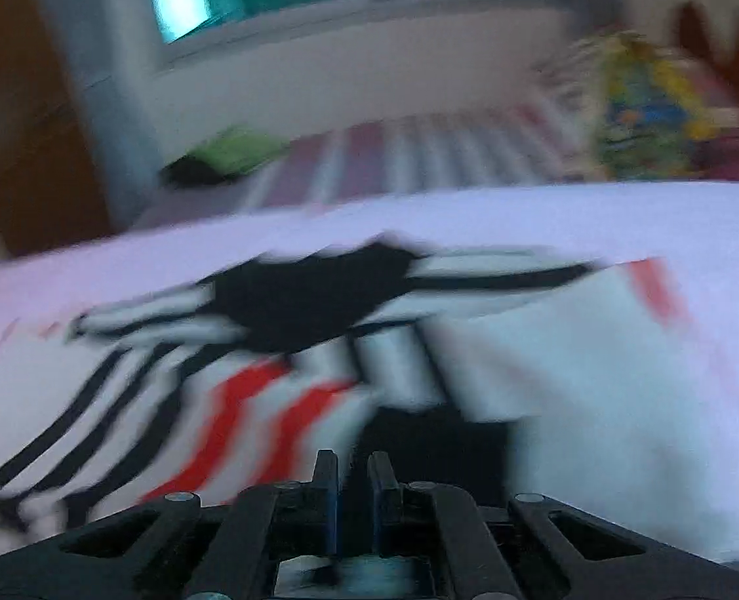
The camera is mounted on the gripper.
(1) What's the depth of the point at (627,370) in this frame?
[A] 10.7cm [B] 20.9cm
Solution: [B] 20.9cm
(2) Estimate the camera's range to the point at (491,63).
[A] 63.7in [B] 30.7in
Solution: [A] 63.7in
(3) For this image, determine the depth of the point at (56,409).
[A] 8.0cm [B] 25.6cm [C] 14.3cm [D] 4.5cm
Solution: [B] 25.6cm
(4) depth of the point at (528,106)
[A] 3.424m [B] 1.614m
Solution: [B] 1.614m
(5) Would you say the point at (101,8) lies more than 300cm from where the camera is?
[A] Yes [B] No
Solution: [B] No
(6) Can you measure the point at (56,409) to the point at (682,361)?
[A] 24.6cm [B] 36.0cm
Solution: [B] 36.0cm
